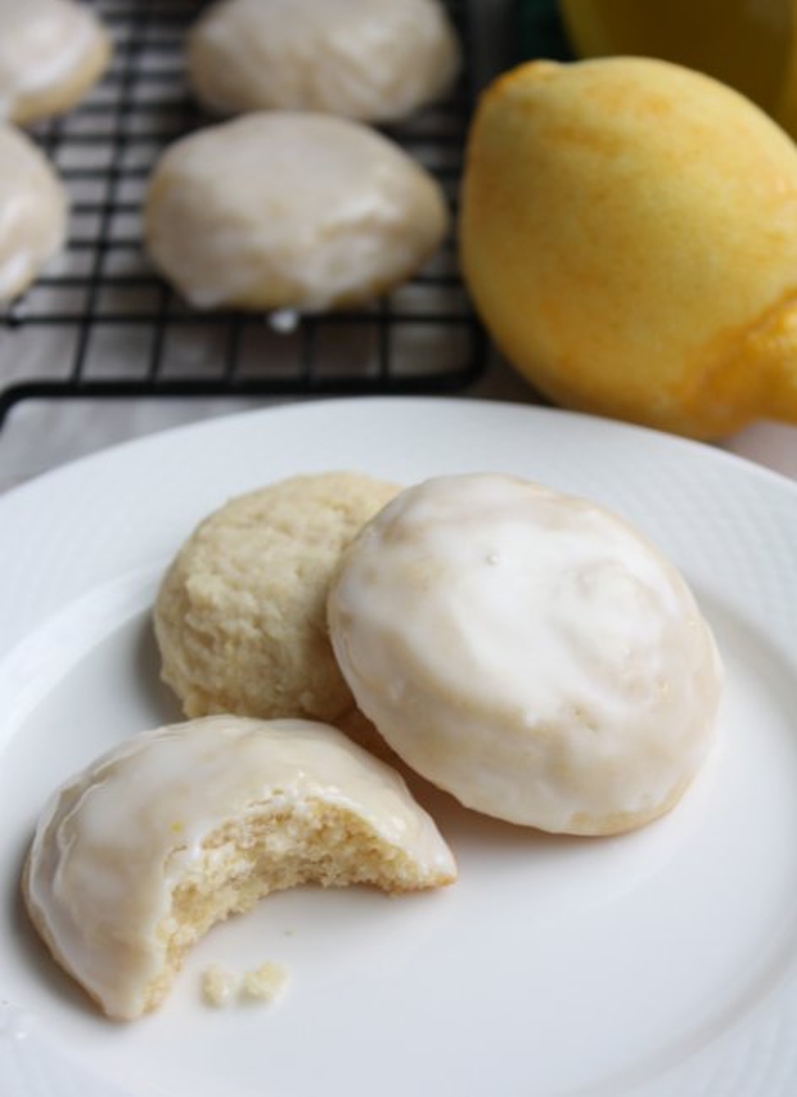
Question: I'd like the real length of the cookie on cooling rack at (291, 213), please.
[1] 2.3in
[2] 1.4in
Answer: 1

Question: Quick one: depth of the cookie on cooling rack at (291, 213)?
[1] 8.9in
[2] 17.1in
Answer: 2

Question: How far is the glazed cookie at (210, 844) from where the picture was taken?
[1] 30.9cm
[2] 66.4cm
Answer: 1

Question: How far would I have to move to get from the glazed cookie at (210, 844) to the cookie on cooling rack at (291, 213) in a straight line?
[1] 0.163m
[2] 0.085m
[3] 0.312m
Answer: 1

